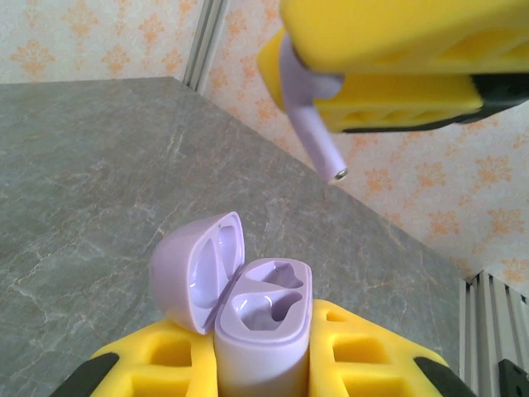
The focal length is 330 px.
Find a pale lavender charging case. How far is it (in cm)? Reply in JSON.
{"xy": [256, 303], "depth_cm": 7.7}
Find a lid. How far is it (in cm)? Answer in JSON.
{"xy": [195, 262], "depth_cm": 6.8}
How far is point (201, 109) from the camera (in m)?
0.658
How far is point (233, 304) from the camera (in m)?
0.074
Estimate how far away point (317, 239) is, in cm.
46.8
